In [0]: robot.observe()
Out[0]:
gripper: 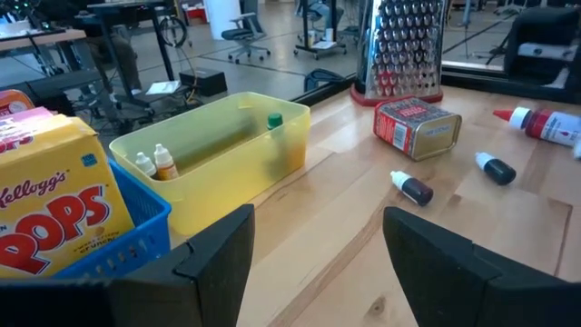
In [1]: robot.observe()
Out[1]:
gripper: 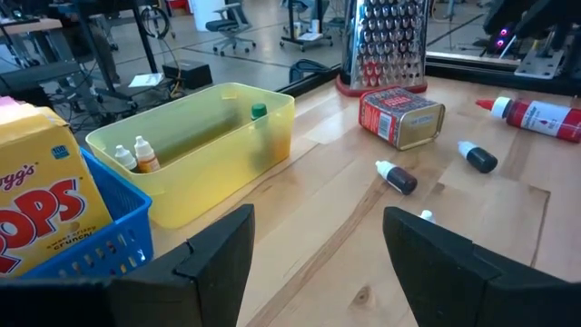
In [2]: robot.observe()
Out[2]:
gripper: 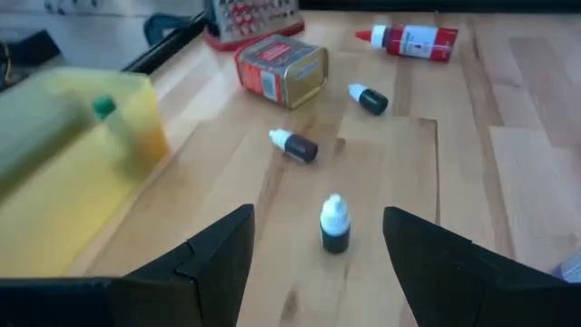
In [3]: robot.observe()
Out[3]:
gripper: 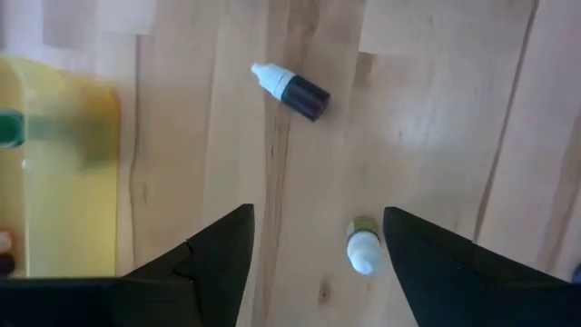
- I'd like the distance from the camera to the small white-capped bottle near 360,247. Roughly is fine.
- 6 inches.
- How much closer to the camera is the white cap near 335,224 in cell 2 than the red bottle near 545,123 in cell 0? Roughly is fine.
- 7 inches.
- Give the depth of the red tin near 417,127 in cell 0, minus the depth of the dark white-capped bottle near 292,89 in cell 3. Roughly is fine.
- 6 inches.
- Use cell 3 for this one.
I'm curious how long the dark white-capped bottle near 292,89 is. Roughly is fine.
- 2 inches.
